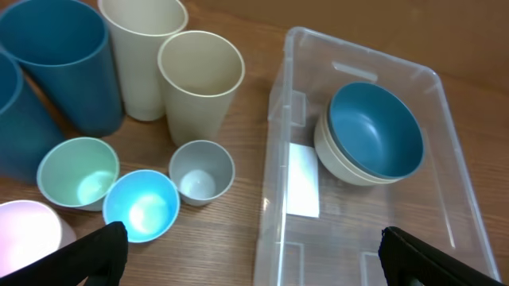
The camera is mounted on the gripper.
(1) If the robot turns its camera a little to the left, does the white bowl seen at x=336, y=163 move toward the middle of the view?
Solution: no
(2) Sweeping your eyes across from the left edge, would the blue bowl seen at x=374, y=125 be seen before or after the midpoint?
Solution: after
(3) Sliding the white bowl seen at x=336, y=163 straight sideways out of the frame, which way is the shorter trip, left or right?
Solution: right
